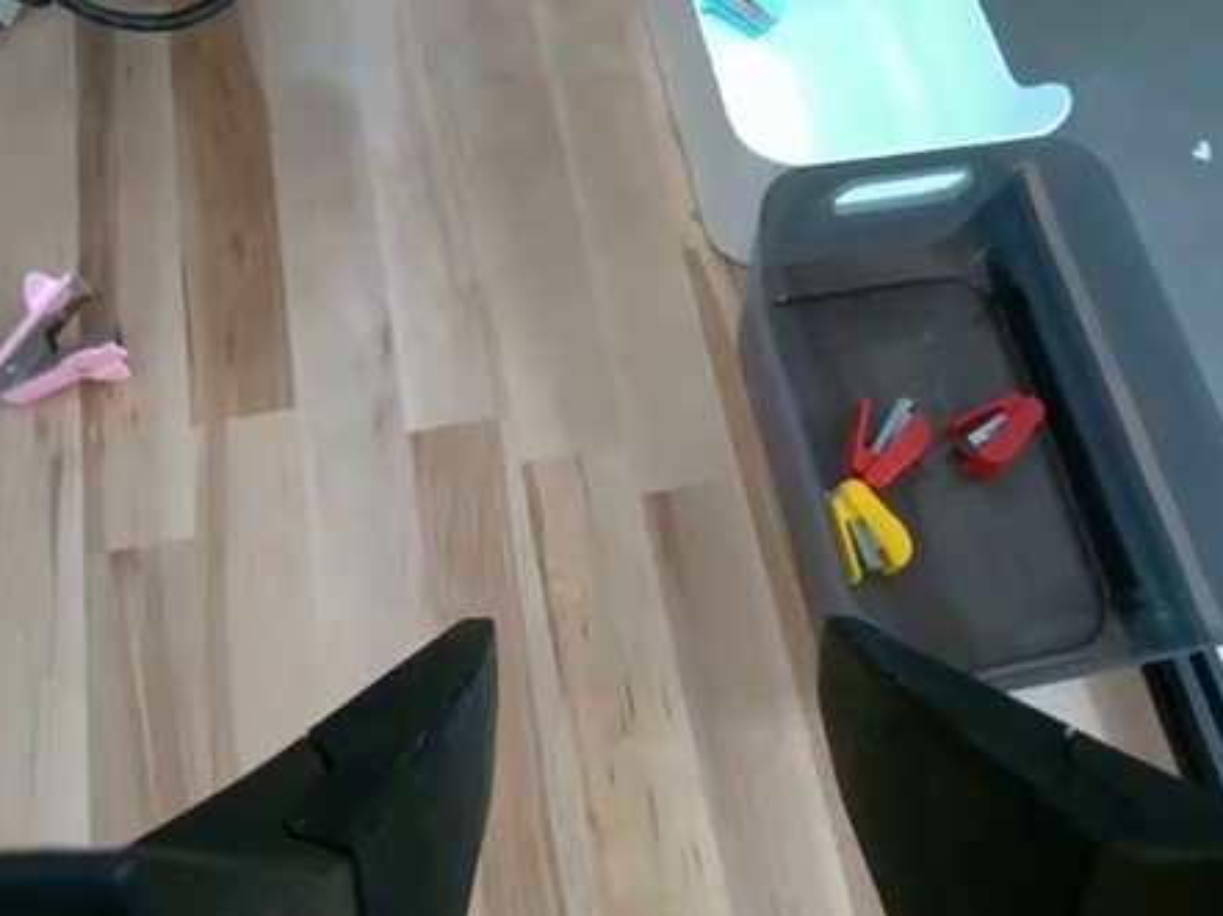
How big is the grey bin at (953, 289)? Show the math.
Actual size ≈ 21.0 cm
Edge pixels: (928, 157), (1071, 675)
Size in the image = √((1071 - 928)² + (675 - 157)²) = 537 px
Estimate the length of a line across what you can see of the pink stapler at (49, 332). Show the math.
Actual size ≈ 4.8 cm
Edge pixels: (34, 271), (63, 387)
Size in the image = √((63 - 34)² + (387 - 271)²) = 120 px
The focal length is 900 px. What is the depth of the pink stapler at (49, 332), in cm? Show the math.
Depth = focal length × actual size / size in the image = 900 × 4.8 / 120 = 36.0 cm
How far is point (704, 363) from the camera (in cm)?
39.1
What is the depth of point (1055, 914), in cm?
6.2
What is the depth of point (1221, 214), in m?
1.478
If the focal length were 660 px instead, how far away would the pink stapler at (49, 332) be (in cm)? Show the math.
Depth = focal length × actual size / size in the image = 660 × 4.8 / 120 = 26.4 cm
